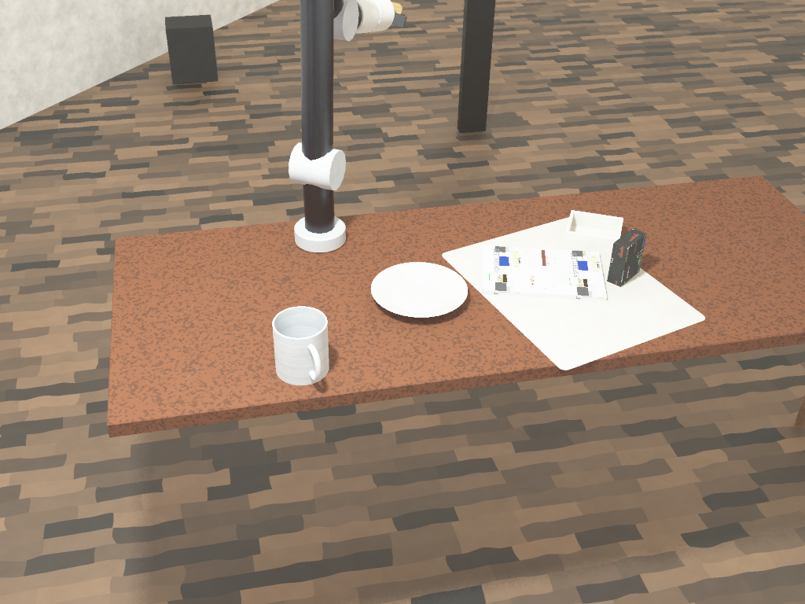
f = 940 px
Which has the larger distance to the camera, pixel 659,294 or the mug seen at 303,352?
Pixel 659,294.
Looking at this photo, what's the depth of pixel 133,144? Use cm.
394 cm.
Relative to the camera, is the tray seen at 593,231 nearer than pixel 298,46?
Yep.
Identify whichever of the box seen at 626,257 and pixel 38,237 lies farther from the camera.
Pixel 38,237.
checking depth order, the plate seen at 419,289 or pixel 580,48 nearer the camera?
The plate seen at 419,289.
Between pixel 580,48 and pixel 398,8, what's the distance? Use cm.
317 cm.
Determine whether pixel 398,8 is positioned at a distance of less than 260 cm from the camera.
Yep.
Not the pixel distance, the real one: how far is the box seen at 626,257 from the plate seen at 419,289? Use cm.
39 cm.
